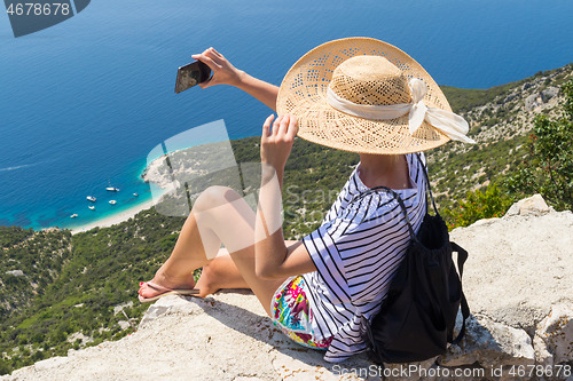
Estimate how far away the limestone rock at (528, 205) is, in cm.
332.8
